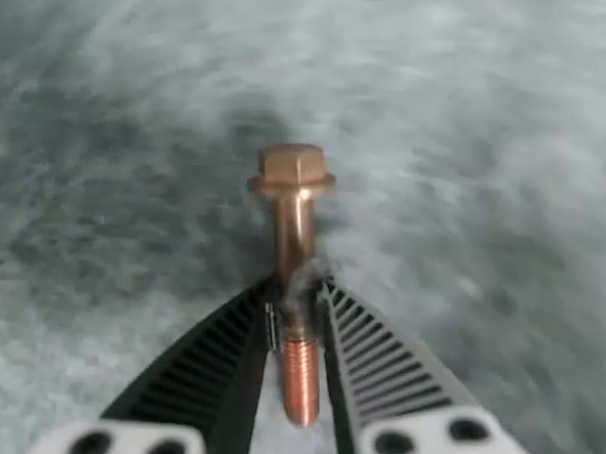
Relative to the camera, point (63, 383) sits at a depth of 122 mm.
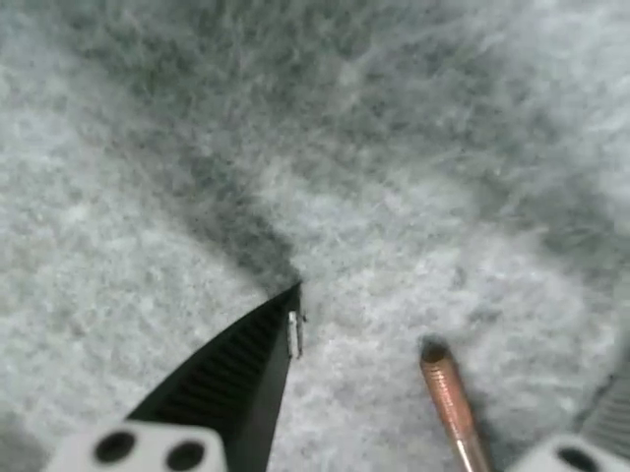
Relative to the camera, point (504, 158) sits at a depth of 99 mm.
